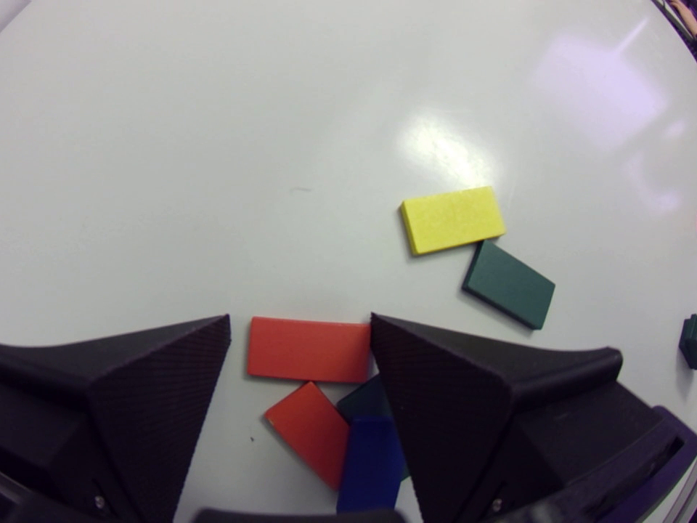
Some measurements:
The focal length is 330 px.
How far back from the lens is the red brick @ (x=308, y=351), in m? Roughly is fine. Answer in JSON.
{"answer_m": 0.11}

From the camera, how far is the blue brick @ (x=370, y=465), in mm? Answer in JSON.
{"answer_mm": 98}

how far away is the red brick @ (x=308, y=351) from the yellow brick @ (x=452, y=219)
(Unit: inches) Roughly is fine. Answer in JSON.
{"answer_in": 3}

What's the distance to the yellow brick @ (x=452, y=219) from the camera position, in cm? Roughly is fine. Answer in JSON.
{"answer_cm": 12}

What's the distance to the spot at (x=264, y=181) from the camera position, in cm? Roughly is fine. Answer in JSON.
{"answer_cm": 12}

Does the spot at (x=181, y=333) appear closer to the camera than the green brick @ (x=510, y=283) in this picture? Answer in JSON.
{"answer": true}

